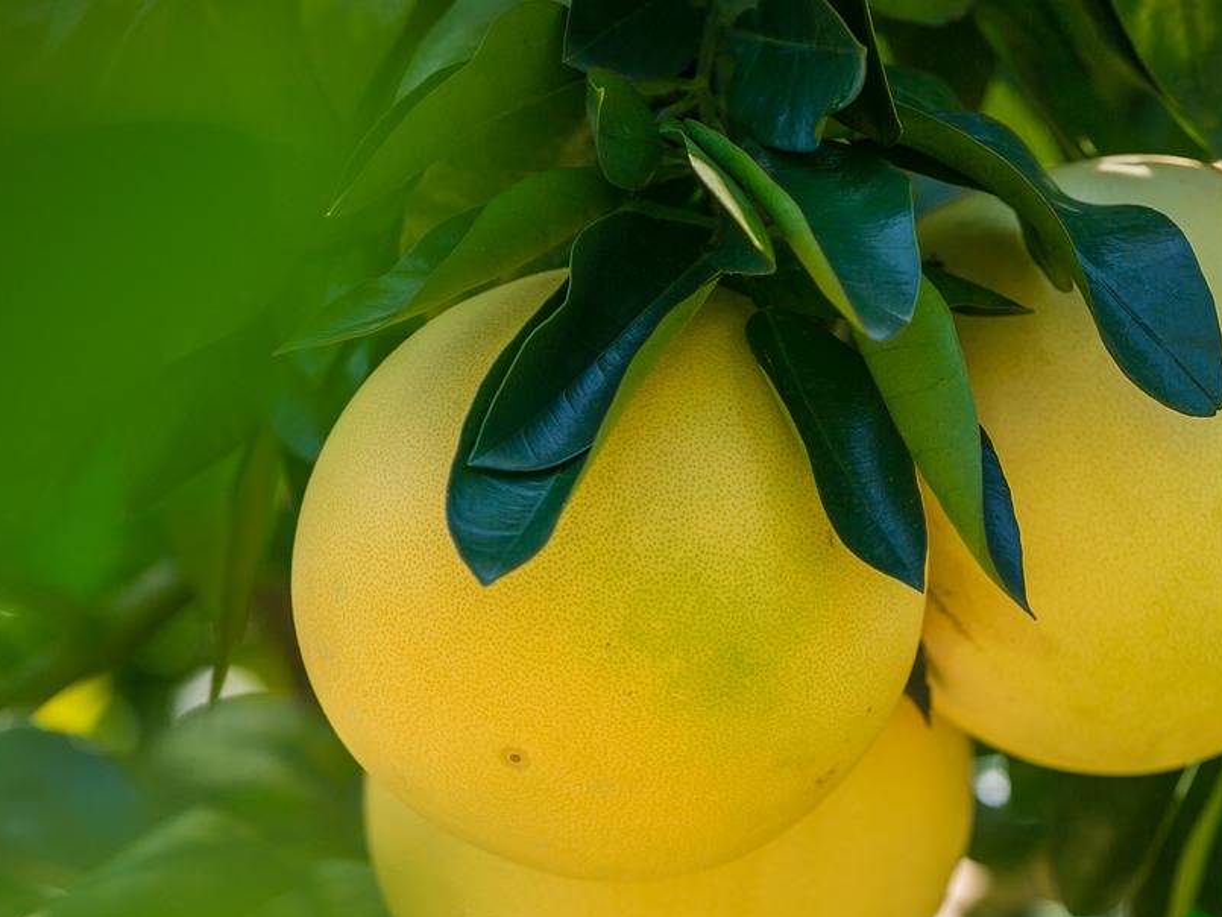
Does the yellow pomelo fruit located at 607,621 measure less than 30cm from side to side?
Yes.
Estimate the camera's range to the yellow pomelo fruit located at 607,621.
Estimated at 56.5cm.
